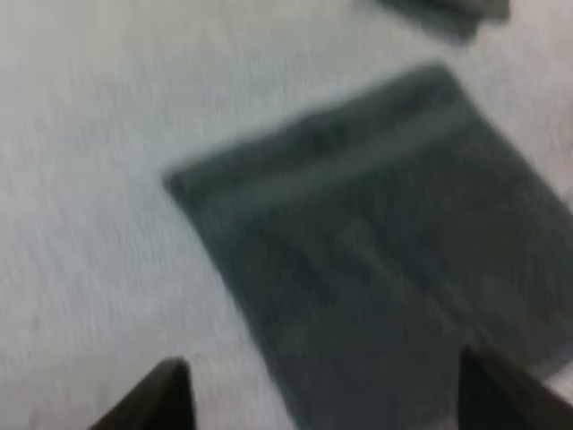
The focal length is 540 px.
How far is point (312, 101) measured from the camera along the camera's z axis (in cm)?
46.0

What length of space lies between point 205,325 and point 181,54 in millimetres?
236

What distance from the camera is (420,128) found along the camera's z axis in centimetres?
45.8

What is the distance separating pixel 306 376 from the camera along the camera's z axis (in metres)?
0.371

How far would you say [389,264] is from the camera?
40.7cm

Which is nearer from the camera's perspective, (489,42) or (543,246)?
(543,246)

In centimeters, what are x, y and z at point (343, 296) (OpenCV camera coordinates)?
(3.3, 5.2, 39.4)

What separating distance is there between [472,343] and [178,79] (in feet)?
1.020

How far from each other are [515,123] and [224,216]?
0.854 feet

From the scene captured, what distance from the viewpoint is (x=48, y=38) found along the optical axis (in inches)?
18.21

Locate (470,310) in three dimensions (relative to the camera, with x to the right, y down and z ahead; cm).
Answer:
(12.5, 6.2, 39.8)

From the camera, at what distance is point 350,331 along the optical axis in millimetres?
385

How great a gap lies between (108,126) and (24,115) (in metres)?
0.066

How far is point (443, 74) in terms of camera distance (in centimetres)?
48.3

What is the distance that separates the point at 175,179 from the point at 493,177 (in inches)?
9.98

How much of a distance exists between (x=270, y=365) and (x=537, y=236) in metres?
0.229

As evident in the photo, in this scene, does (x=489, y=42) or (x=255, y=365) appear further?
(x=489, y=42)

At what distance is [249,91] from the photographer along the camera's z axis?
18.05 inches

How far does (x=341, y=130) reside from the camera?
45.1 cm

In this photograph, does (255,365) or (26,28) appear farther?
(26,28)

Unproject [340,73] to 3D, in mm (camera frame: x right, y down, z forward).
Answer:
(37, -132, 474)
